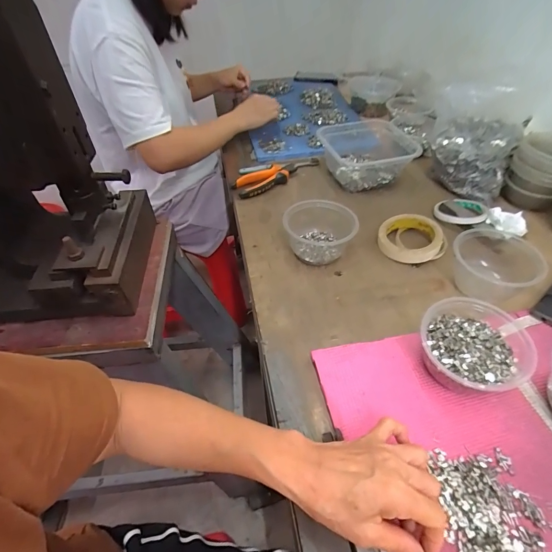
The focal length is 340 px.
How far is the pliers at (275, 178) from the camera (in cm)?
71.1
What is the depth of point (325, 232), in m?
0.520
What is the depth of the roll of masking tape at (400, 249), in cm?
56.6
